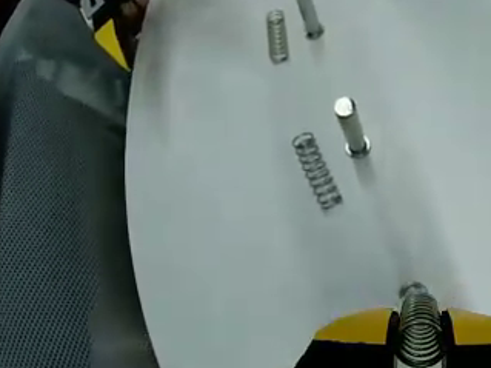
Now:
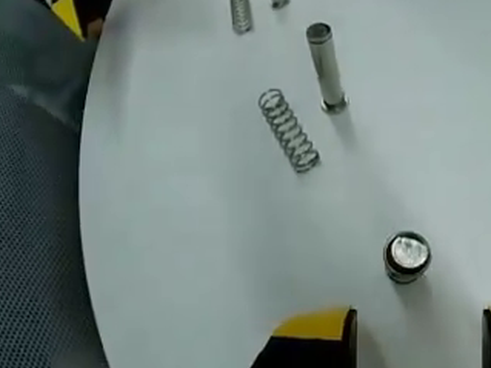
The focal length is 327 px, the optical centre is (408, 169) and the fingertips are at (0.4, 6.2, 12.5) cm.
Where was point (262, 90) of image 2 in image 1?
[296, 132]
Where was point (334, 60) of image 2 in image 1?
[358, 124]
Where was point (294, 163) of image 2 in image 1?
[319, 199]
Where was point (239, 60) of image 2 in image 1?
[274, 90]
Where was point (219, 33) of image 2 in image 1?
[256, 56]
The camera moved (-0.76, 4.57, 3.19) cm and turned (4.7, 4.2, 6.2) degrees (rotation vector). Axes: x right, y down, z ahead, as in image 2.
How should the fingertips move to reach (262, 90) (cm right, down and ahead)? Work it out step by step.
Match in image 1: (296, 132)
Lens distortion: noticeable, but triangulation still works here
With the camera's turn undone = (296, 132) rotated by (-4.7, -4.2, -6.2) degrees = (267, 172)
Parallax in y = 172 - 90 = 82 px
Pixels from centre = 172 - 169 = 3 px
Depth = (focal length * move down - pixels from centre * move ahead) / parallax = (327 * 4.57 - 3 * 3.19) / 82 = (1494.39 - 9.57) / 82 = 1484.82 / 82 = 18.1 cm
Right of the camera ≈ -8.9 cm
Down from the camera ≈ -4.8 cm
From the fingertips = (right, down, depth) - fingertips = (-8.9, -4.8, 18.1) - (0.4, 6.2, 12.5) = (-9.3, -11.0, 5.6) cm
Between the fingers? no
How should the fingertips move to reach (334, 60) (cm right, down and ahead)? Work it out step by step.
Match in image 1: (358, 124)
Lens distortion: small
With the camera's turn undone = (358, 124) rotated by (-4.7, -4.2, -6.2) degrees = (330, 158)
Parallax in y = 158 - 60 = 98 px
Pixels from centre = 158 - 169 = -11 px
Depth = (focal length * move down - pixels from centre * move ahead) / parallax = (327 * 4.57 - (-11) * 3.19) / 98 = (1494.39 - (-35.09)) / 98 = 1529.48 / 98 = 15.6 cm
Right of the camera ≈ -3.7 cm
Down from the camera ≈ -5.5 cm
From the fingertips = (right, down, depth) - fingertips = (-3.7, -5.5, 15.6) - (0.4, 6.2, 12.5) = (-4.1, -11.7, 3.1) cm
Between the fingers? no
